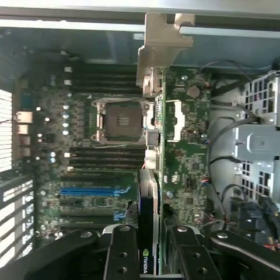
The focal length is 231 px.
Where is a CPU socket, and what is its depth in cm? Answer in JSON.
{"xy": [118, 119], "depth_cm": 37.5}
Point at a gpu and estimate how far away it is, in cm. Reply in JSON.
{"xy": [149, 227], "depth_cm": 13.1}
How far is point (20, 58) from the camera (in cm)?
30.1
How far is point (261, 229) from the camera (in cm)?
31.1
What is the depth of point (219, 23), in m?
0.227
